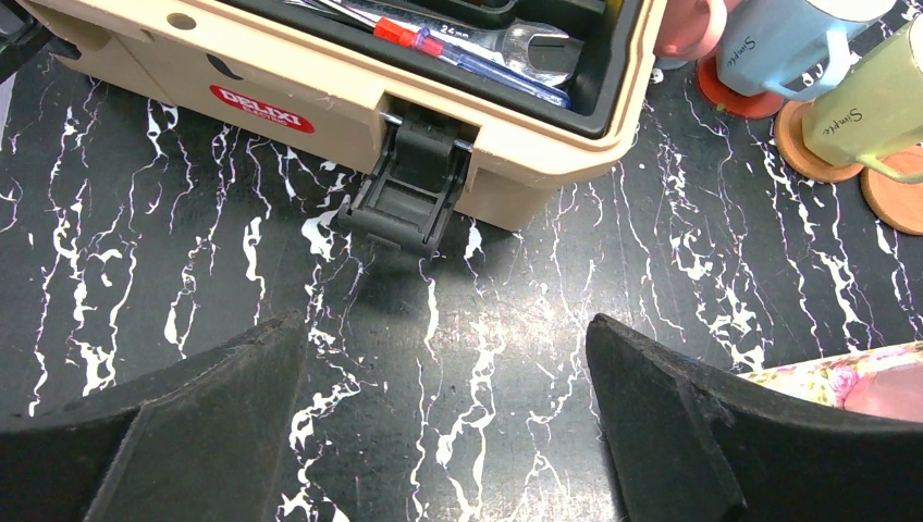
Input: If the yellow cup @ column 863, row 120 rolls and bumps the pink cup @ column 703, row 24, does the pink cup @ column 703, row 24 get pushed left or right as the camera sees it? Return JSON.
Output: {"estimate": "left"}
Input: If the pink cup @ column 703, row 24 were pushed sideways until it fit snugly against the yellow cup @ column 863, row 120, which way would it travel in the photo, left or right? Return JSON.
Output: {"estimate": "right"}
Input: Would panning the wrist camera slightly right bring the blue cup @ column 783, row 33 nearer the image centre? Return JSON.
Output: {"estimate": "yes"}
